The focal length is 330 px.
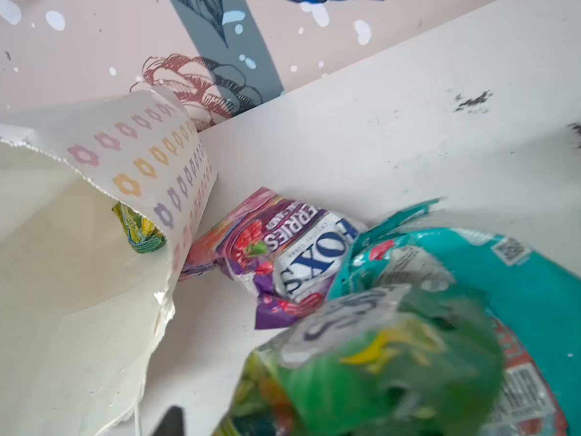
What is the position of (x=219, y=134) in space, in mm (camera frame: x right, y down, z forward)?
(-105, -111, 467)

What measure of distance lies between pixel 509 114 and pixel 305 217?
19.3cm

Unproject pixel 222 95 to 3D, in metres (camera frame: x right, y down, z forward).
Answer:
(-0.103, -0.167, 0.479)

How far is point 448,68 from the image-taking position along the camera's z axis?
0.356 metres

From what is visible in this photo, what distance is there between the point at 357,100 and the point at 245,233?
23.8cm

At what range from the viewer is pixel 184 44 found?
43.2cm

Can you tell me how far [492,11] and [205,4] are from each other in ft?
1.041

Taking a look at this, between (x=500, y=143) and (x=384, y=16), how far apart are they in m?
0.225

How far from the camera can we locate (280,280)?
0.201 meters

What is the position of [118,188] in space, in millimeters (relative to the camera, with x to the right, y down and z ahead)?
(-85, -13, 152)

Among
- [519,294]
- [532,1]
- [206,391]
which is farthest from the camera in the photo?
[532,1]

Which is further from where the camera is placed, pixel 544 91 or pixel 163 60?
pixel 163 60

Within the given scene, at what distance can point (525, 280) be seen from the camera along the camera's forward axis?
17.1 centimetres

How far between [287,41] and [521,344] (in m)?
0.397

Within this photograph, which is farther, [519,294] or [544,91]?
[544,91]

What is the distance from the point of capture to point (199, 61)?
17.57 inches

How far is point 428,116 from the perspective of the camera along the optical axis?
32.8cm

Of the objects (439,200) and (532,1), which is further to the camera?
(532,1)

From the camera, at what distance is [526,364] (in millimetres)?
150

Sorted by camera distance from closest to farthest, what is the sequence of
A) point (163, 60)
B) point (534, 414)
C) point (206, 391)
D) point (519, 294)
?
1. point (534, 414)
2. point (519, 294)
3. point (206, 391)
4. point (163, 60)

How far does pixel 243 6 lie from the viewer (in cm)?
40.5

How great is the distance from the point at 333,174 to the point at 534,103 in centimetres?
16.2

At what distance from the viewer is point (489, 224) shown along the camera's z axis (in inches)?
9.58
